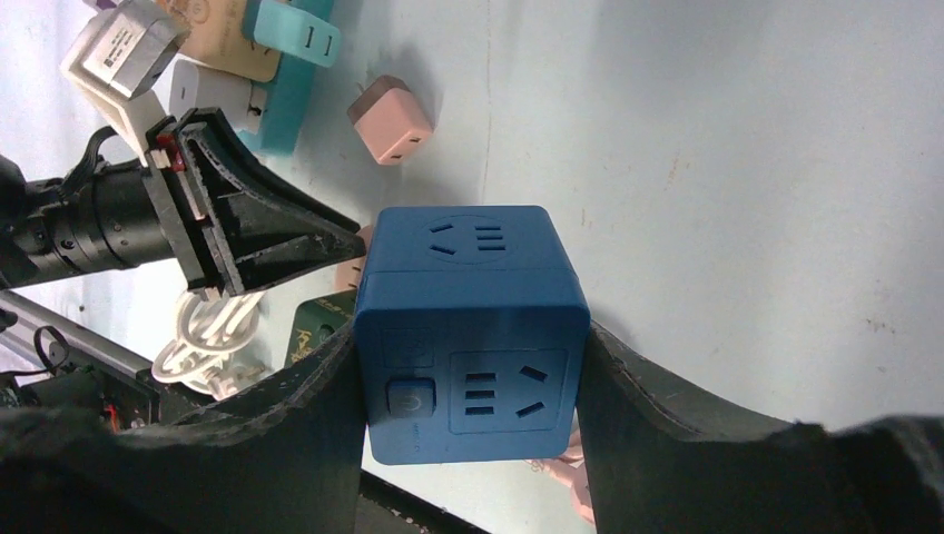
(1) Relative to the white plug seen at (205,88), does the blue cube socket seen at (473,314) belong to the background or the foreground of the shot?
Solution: the foreground
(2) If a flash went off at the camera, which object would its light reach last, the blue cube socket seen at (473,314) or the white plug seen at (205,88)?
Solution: the white plug
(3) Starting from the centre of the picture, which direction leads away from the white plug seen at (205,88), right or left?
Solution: right
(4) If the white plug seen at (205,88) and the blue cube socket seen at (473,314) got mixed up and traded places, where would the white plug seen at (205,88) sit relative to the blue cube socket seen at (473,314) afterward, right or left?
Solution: right
